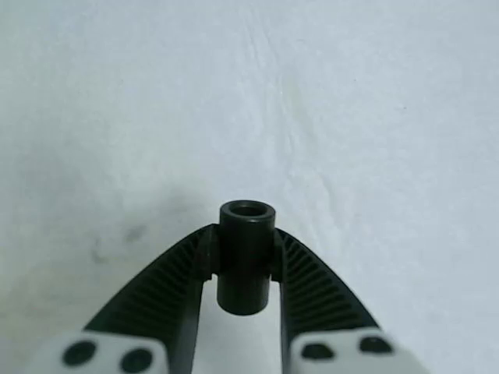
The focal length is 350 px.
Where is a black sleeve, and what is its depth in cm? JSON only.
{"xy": [247, 258], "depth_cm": 12.6}
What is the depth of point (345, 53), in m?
0.19
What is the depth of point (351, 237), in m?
0.17
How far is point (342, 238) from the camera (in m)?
0.17
